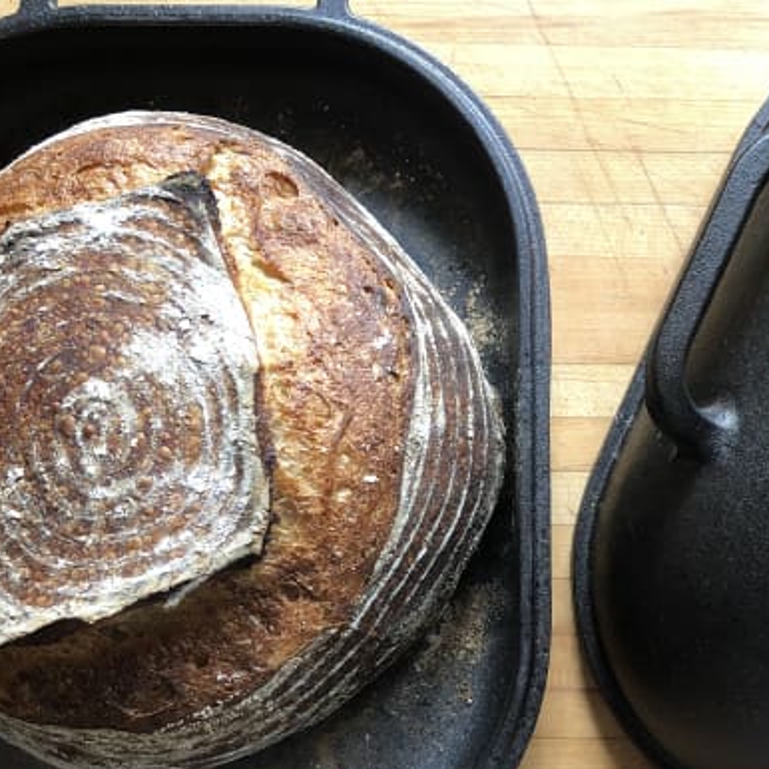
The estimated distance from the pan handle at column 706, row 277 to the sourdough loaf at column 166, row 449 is 0.189 m.
